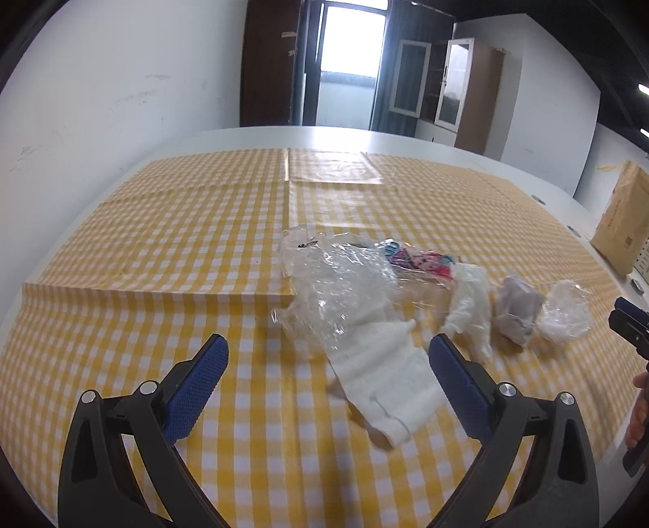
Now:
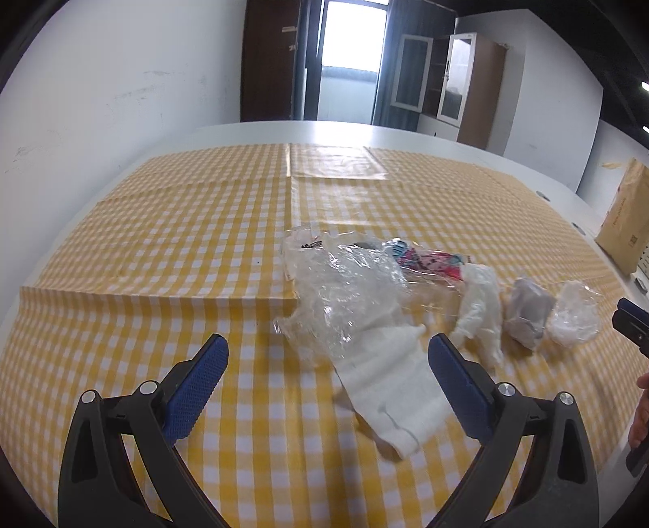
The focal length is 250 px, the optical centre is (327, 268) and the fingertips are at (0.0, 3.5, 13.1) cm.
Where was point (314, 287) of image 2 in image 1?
[309, 282]
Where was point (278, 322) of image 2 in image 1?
[275, 313]
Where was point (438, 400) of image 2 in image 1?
[429, 392]
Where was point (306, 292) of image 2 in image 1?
[301, 286]
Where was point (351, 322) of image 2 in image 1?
[343, 316]
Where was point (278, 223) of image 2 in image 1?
[276, 226]
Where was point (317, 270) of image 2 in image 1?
[312, 266]
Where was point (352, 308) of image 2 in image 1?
[345, 302]
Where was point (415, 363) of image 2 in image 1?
[406, 357]
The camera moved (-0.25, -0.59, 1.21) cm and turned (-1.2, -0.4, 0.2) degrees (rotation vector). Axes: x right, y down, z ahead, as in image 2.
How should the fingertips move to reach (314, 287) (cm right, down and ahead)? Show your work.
Match in image 1: (309, 282)
Lens distortion: small
Corrected for the turn = (309, 282) rotated by (1.2, 0.4, -0.2) degrees = (311, 277)
Disparity in y = 277 - 287 = -10 px
Pixels from centre = 277 - 268 = 9 px
Depth = (focal length * move down - pixels from centre * move ahead) / disparity = (250 * (-0.59) - 9 * 1.21) / (-10) = (-147.5 - 10.89) / (-10) = -158.39 / (-10) = 15.8 cm
Right of the camera = (x - centre x) * depth / focal length = (314 - 327) * 15.8 / 250 = -0.8 cm
Down from the camera = (y - centre y) * depth / focal length = (287 - 268) * 15.8 / 250 = 1.2 cm
Offset = (right, down, depth) - fingertips = (-0.8, 1.2, 15.8) - (0.0, 3.5, 13.1) = (-0.8, -2.3, 2.7) cm
Would the fingertips close on that exact spot? no
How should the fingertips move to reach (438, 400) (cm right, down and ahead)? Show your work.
Match in image 1: (429, 392)
Lens distortion: too large to triangulate
Estimated depth ~ 14.4 cm
Right of the camera ~ 7.7 cm
Down from the camera ~ 9.2 cm
Offset = (right, down, depth) - fingertips = (7.7, 9.2, 14.4) - (0.0, 3.5, 13.1) = (7.7, 5.7, 1.3) cm
Would the fingertips close on that exact spot? no
